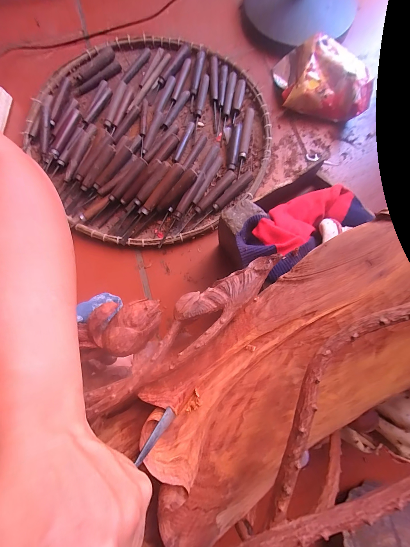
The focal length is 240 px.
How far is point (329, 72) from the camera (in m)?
0.49
